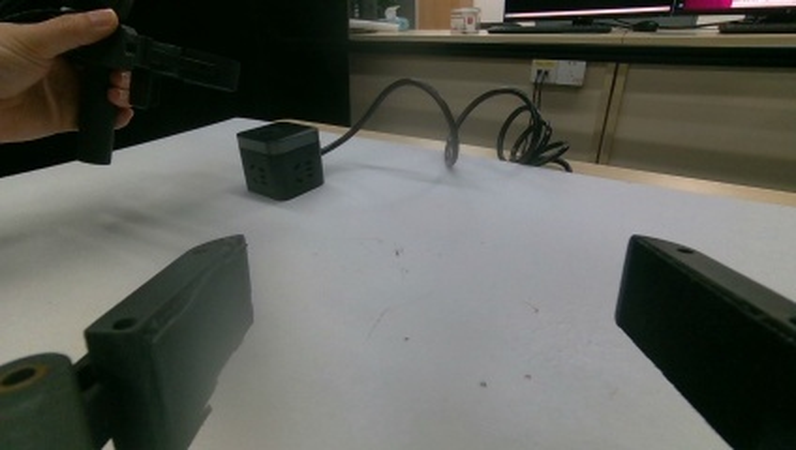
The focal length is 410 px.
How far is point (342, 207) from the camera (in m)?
0.36
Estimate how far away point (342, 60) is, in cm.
142.2
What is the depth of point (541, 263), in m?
0.27
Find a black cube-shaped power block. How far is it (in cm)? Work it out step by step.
Location: (280, 145)
Endpoints: (245, 168), (320, 154)
Size in the image = sqrt((320 - 245)^2 + (168 - 154)^2) = 76 px
Real size: about 7.1 cm
Distance from the camera = focal length * real size / size in the image = 410 * 7.1 / 76 = 38.3 cm
